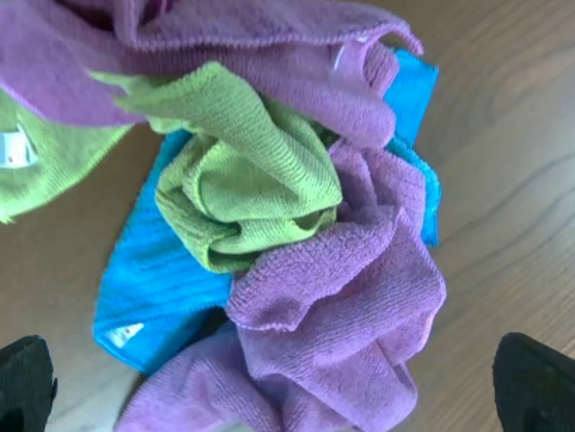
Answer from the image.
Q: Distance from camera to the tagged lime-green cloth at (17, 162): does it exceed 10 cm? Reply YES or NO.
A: YES
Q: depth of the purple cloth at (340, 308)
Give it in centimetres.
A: About 24.3 cm from the camera.
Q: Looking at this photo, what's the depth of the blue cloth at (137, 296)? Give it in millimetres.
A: Its depth is about 262 mm.
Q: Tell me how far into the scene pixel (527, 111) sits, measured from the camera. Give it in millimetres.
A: It's 336 mm away.
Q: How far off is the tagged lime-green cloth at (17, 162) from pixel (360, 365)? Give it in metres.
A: About 0.225 m apart.
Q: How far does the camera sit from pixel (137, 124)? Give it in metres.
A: About 0.279 m.
